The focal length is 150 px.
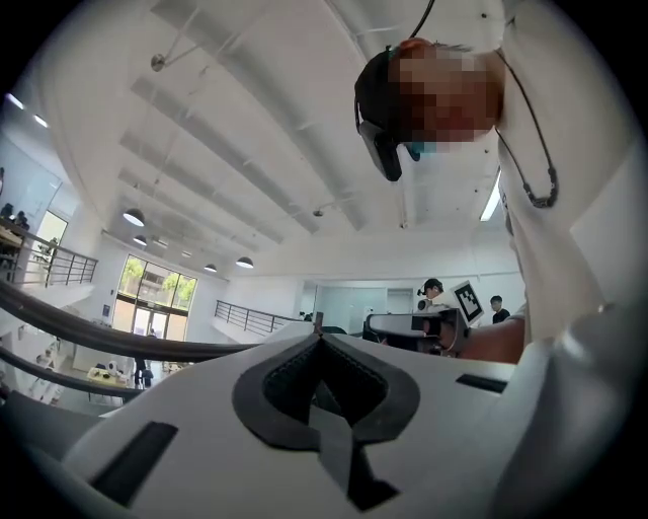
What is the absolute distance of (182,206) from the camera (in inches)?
121.52

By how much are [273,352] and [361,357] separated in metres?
0.049

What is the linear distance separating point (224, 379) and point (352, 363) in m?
0.063

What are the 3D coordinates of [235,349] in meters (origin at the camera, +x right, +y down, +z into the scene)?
(-0.445, 0.464, 0.655)

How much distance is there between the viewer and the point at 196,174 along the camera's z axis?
246.3 cm

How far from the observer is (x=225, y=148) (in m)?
2.072

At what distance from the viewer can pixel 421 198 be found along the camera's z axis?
255.4cm

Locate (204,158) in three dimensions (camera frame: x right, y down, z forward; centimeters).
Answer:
(-224.9, -190.6, 216.6)

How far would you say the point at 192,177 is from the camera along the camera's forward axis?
250.7cm

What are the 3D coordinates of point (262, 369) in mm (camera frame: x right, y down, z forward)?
(-28, 52, 60)

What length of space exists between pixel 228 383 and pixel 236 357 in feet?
0.072

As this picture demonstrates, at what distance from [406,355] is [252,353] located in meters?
0.086

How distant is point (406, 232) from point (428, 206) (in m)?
0.891

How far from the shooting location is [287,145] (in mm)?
2047

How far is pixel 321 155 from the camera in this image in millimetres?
2155

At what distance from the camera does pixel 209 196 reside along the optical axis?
2.958 metres

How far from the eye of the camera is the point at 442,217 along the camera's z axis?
2.840 meters
